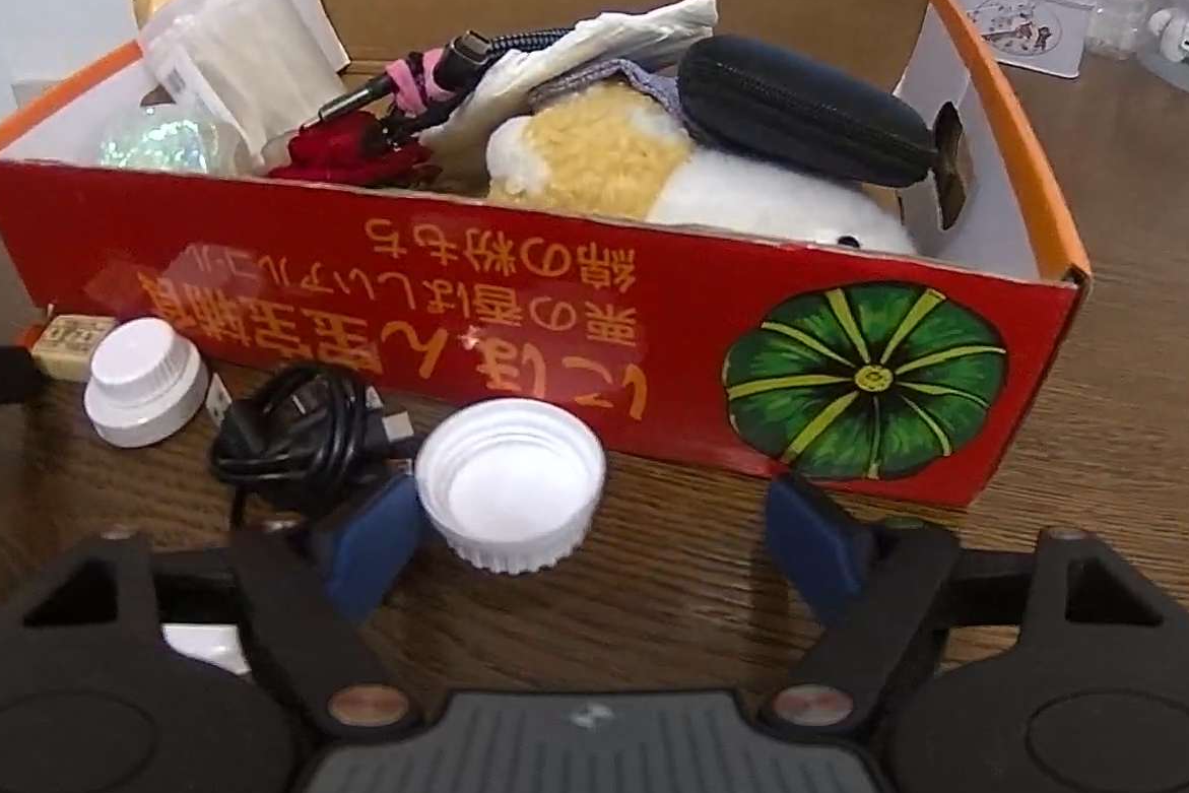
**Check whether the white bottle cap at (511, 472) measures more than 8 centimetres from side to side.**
Nope

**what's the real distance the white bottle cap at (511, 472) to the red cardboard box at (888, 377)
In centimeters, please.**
8.3 centimetres

